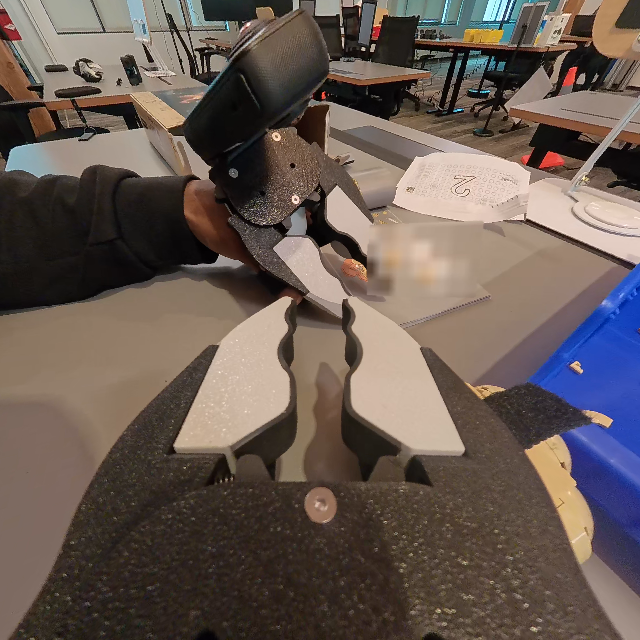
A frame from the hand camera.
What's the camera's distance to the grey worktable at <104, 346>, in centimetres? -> 21 centimetres
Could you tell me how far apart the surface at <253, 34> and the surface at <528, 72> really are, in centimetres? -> 502 centimetres
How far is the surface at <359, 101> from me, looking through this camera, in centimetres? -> 218 centimetres
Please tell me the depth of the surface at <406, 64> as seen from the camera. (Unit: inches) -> 94 inches
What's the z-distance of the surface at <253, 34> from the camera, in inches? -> 4 inches
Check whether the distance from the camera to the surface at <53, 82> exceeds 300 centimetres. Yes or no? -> No
